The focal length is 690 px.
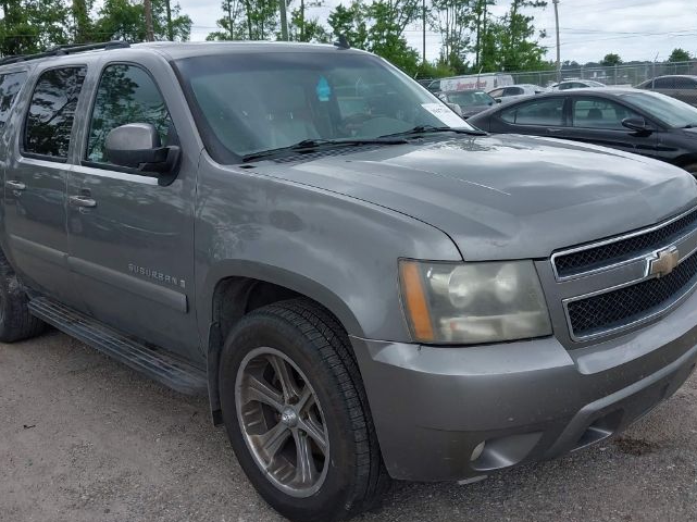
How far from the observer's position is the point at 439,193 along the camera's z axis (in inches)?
94.8

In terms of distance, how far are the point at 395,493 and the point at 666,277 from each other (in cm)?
139

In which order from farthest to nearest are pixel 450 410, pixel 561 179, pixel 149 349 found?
1. pixel 149 349
2. pixel 561 179
3. pixel 450 410

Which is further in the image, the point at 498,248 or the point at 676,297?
the point at 676,297

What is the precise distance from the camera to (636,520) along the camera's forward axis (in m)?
2.66

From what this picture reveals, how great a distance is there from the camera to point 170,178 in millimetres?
3004

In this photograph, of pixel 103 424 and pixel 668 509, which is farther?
pixel 103 424

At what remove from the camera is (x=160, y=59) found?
3.26 meters

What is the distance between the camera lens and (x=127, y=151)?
2.88 meters

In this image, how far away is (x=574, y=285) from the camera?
7.29 feet

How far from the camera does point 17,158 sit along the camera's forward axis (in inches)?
166

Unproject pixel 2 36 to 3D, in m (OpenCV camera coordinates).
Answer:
(-19.44, -12.62, 38.57)

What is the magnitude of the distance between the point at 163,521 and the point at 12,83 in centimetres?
318

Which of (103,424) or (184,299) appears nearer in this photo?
(184,299)

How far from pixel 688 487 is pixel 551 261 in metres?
1.35

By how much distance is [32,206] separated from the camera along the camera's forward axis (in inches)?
161

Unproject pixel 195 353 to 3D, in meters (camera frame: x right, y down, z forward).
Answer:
(-0.69, 0.42, 3.13)

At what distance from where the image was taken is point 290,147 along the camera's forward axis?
3.06m

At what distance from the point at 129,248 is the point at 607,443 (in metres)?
2.39

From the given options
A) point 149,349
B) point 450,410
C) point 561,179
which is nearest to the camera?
point 450,410

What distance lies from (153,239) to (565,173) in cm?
179

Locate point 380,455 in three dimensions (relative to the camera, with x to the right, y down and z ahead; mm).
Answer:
(109, 670, 2417)

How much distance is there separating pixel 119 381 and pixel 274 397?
1.96m
